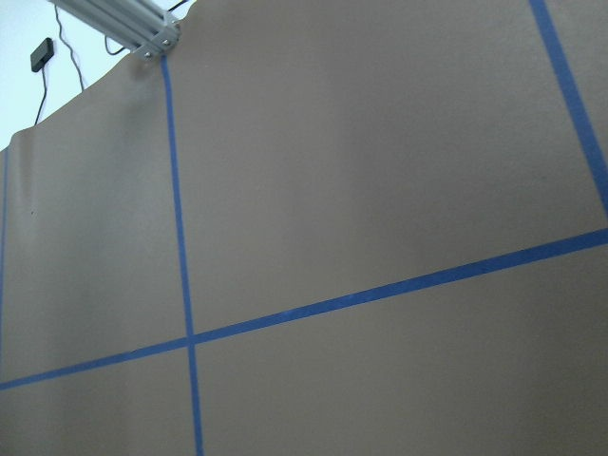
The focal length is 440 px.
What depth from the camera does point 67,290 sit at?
1.961 ft

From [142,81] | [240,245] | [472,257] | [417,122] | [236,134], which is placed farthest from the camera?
[142,81]

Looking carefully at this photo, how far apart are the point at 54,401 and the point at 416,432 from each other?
48.1 centimetres

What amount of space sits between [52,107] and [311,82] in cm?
72.7

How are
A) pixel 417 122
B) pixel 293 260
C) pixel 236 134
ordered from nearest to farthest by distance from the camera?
pixel 417 122 → pixel 293 260 → pixel 236 134

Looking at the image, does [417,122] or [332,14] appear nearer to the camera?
[417,122]

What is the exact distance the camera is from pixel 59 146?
0.672 metres

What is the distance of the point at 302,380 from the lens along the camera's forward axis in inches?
15.39

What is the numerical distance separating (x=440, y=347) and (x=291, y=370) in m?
0.137

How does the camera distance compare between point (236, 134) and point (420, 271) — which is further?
point (236, 134)

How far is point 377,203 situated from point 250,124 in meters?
0.179

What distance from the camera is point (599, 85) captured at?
1.016ft

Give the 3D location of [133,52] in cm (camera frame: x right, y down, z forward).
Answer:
(-22.2, -22.6, 56.8)

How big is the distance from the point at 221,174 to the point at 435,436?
32.7 centimetres

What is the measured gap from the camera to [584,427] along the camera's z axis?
28.1cm

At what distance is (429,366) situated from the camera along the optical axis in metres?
0.337

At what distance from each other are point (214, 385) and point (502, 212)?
0.314 m

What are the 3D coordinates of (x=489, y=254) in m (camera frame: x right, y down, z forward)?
(0.139, 0.021, 0.329)

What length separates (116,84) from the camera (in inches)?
24.39

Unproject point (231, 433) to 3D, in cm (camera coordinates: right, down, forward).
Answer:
(-7.0, 19.9, 42.0)

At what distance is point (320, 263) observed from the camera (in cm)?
40.2

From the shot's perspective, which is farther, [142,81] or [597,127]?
[142,81]

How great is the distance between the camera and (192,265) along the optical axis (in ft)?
1.591
